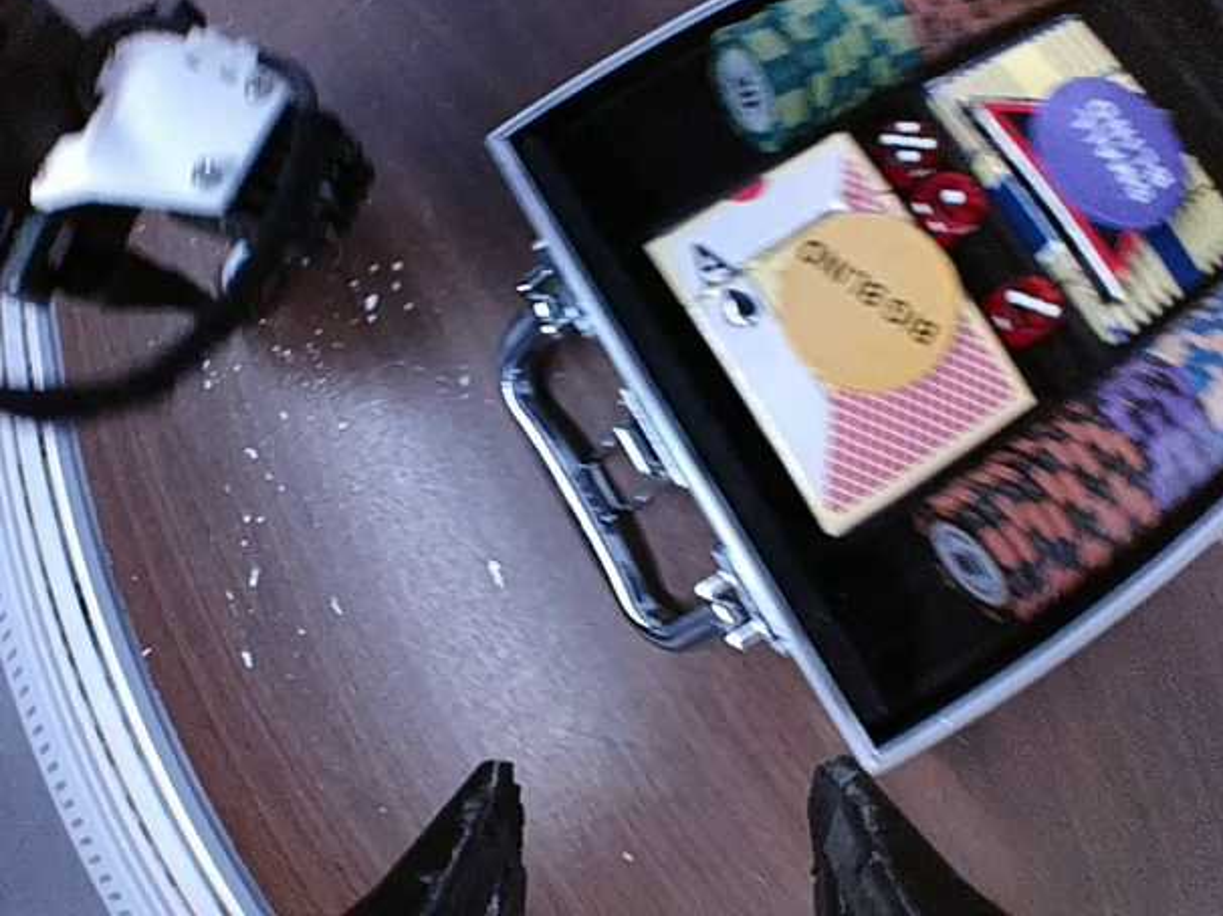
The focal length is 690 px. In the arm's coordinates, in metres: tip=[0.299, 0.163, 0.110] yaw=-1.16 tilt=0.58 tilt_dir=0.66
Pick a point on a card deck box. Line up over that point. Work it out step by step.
Card deck box: at (919, 432)
Spot straight below the gripper: (723, 664)
Error right in the image ≈ 0.053 m
Error up in the image ≈ 0.062 m
Image right, in the arm's axes = (cos(yaw), sin(yaw)) = (cos(-1.16), sin(-1.16)) = (0.399, -0.917)
Image up, in the arm's axes = (-sin(yaw), cos(yaw)) = (0.917, 0.399)
Move = error right × image right + error up × image up = 0.053 × (0.399, -0.917) + 0.062 × (0.917, 0.399) = (0.078, -0.024) m
Target = tip + move = (0.299, 0.163) + (0.078, -0.024) = (0.377, 0.139) m
Length of the move = √(0.078² + (-0.024)²) = 0.082 m
Lined up before moving (within 0.02 m)? 0.082 ≥ 0.02, so no
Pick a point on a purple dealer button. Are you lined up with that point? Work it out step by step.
Purple dealer button: at (1108, 140)
Spot straight below the gripper: (723, 664)
Error right in the image ≈ 0.115 m
Error up in the image ≈ 0.136 m
Image right, in the arm's axes = (cos(yaw), sin(yaw)) = (cos(-1.16), sin(-1.16)) = (0.399, -0.917)
Image up, in the arm's axes = (-sin(yaw), cos(yaw)) = (0.917, 0.399)
Move = error right × image right + error up × image up = 0.115 × (0.399, -0.917) + 0.136 × (0.917, 0.399) = (0.171, -0.051) m
Target = tip + move = (0.299, 0.163) + (0.171, -0.051) = (0.470, 0.112) m
Length of the move = √(0.171² + (-0.051)²) = 0.178 m
Lined up (within 0.02 m)? 0.178 ≥ 0.02, so no
